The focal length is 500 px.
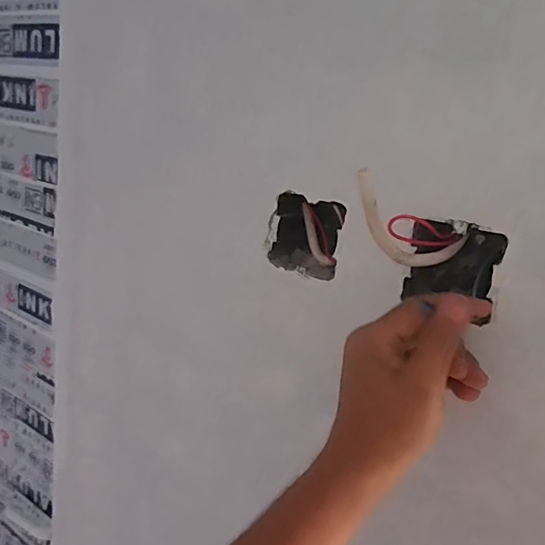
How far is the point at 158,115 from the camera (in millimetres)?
486

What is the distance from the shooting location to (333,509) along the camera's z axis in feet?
0.949

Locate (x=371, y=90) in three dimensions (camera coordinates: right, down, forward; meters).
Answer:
(0.072, -0.132, 0.361)

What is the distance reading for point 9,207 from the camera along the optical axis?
773 millimetres

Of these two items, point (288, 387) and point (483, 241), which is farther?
point (288, 387)

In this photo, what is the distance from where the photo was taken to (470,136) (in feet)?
1.084

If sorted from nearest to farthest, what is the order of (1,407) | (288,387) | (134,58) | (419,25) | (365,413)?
(365,413), (419,25), (288,387), (134,58), (1,407)

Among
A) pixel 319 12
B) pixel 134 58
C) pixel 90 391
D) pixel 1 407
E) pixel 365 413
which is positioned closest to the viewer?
pixel 365 413

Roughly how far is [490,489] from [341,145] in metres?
0.271

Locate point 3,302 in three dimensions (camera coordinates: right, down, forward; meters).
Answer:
(-0.447, 0.050, 0.827)

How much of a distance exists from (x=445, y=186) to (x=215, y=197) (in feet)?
0.687

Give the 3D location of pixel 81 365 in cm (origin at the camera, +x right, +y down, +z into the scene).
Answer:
(-23.4, 11.4, 61.0)

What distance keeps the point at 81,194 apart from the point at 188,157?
0.588 ft

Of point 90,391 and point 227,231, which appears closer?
point 227,231

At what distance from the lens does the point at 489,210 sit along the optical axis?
33.0 cm

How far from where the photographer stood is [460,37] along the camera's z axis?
32.4cm

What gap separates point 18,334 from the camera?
0.817 metres

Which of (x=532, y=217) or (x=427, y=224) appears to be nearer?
(x=532, y=217)

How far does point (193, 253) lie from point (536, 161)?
0.983ft

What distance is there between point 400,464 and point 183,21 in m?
0.404

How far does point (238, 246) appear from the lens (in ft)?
1.478

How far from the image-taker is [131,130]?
509 mm

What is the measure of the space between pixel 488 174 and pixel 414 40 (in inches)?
4.15
